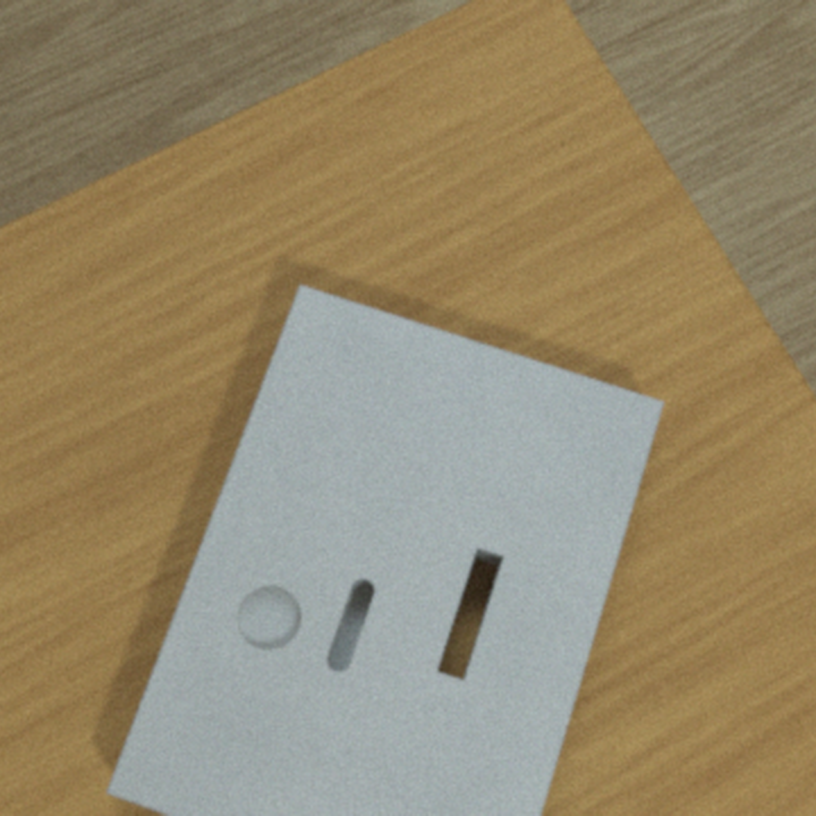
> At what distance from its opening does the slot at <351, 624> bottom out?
0.5 inches
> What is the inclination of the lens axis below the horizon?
76 degrees
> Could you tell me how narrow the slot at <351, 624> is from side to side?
0.3 inches
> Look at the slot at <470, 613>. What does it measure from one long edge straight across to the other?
0.3 inches
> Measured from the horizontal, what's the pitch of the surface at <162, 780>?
0 degrees
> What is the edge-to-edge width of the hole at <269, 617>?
0.7 inches
